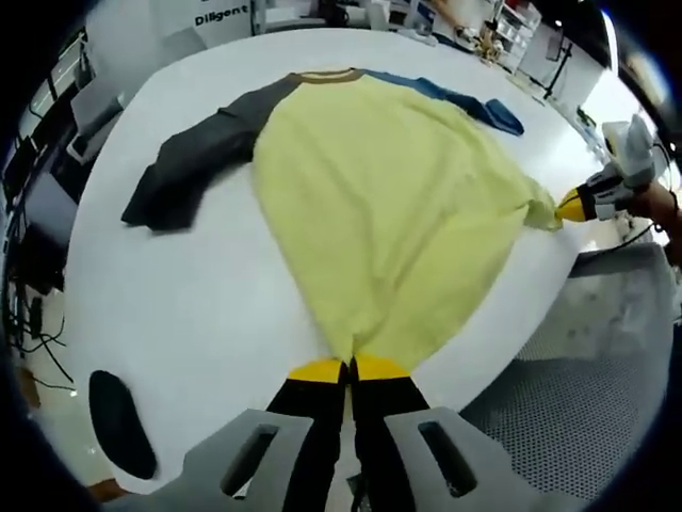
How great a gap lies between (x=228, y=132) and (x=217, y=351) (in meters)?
0.221

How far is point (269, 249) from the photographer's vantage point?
0.522ft

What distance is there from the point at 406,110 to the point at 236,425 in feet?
1.155

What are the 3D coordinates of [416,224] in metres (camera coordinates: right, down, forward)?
(0.055, -0.025, 0.171)

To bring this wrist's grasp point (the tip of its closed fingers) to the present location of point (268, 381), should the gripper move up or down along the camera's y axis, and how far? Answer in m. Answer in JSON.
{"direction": "down", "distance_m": 0.029}

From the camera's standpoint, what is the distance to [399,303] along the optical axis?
0.471 feet

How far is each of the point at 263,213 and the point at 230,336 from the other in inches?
3.81

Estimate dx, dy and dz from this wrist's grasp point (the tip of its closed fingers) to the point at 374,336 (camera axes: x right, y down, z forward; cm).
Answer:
(2.0, -0.1, 0.8)

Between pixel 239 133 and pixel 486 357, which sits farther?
pixel 239 133

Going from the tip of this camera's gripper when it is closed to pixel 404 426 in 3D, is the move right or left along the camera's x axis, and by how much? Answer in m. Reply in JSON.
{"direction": "right", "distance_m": 0.021}

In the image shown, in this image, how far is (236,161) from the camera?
0.631 feet

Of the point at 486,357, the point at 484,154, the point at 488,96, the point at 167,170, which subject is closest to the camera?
the point at 486,357

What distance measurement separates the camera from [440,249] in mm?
164

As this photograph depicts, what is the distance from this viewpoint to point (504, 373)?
0.435ft

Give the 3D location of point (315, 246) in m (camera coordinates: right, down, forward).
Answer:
(-0.021, -0.007, 0.160)

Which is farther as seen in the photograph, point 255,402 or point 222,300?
point 222,300

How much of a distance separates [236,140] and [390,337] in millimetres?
232

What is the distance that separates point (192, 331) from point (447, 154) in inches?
11.69

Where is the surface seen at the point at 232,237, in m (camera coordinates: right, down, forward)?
(-0.088, -0.015, 0.160)

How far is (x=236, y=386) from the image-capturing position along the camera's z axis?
0.384 feet

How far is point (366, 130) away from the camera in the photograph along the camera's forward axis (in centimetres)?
22.5

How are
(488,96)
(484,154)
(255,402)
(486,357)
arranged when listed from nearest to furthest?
1. (255,402)
2. (486,357)
3. (484,154)
4. (488,96)

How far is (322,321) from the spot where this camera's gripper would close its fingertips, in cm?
2.1

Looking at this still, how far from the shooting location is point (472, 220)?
0.180m

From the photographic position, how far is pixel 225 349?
126 millimetres

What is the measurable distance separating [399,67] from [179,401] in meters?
0.639

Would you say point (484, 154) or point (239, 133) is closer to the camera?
point (239, 133)
